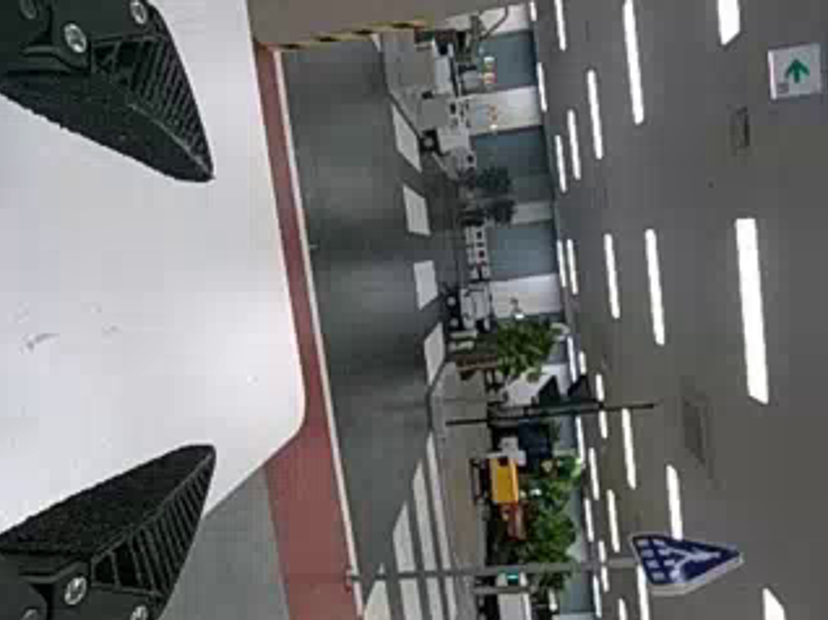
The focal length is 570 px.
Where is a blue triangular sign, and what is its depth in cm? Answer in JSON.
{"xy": [686, 563], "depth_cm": 271.2}
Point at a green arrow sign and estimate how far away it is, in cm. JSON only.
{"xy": [795, 71], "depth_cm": 268.3}
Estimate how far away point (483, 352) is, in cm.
884.8
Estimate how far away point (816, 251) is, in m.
3.015
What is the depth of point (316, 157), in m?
3.583
